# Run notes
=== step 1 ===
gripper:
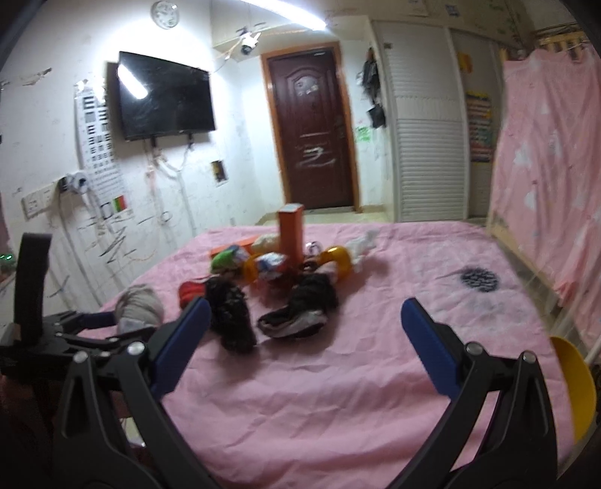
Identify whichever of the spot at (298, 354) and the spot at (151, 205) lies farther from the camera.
spot at (151, 205)
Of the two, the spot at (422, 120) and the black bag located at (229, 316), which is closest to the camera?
black bag located at (229, 316)
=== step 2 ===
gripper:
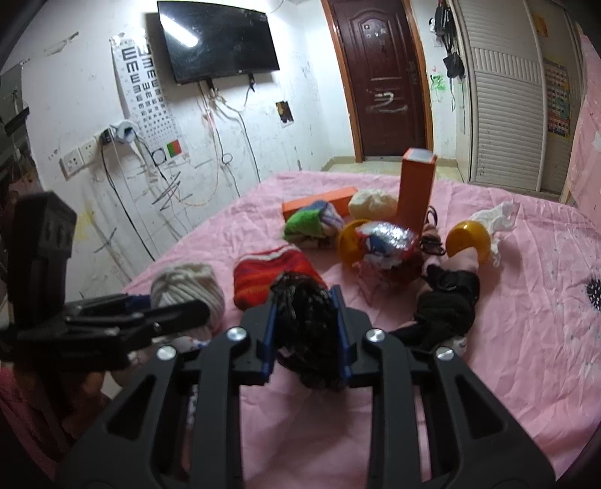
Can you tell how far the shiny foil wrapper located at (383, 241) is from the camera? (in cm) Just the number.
15.0
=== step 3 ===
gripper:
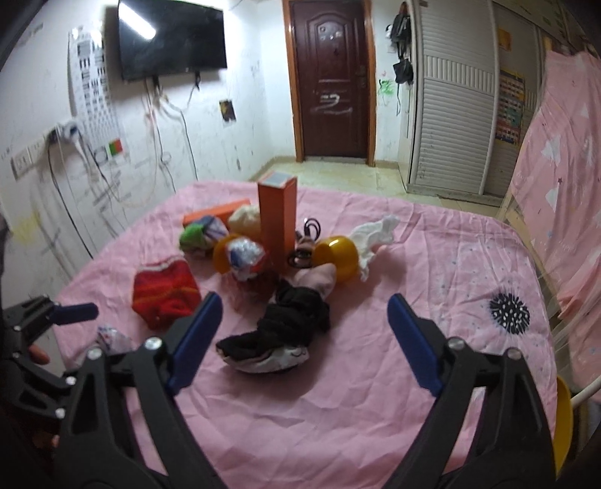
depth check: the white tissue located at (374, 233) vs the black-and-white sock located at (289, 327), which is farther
white tissue
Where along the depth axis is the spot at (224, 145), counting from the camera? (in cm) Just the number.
169.0
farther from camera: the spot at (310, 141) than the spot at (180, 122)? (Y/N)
Y
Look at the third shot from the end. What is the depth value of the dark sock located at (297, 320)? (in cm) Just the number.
19.1
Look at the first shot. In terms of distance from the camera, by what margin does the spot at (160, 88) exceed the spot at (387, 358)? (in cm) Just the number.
84.3
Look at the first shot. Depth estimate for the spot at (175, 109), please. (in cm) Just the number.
118.2
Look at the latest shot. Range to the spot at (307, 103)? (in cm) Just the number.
228.1
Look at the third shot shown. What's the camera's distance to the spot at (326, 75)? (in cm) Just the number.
206.0
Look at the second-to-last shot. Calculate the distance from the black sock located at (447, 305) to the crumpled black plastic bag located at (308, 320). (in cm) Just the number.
8.0
